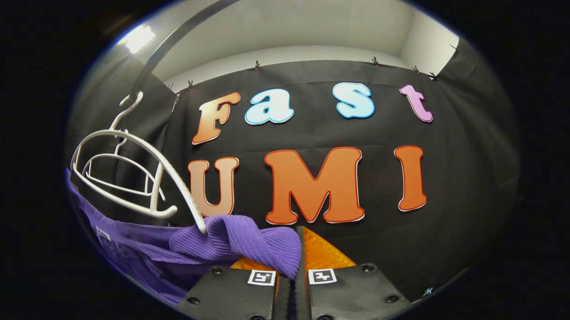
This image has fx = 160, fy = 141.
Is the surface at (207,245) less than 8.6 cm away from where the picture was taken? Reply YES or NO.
NO

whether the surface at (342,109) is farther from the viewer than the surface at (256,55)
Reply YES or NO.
NO

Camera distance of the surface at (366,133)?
54 cm

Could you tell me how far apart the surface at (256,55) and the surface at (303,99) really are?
150 cm

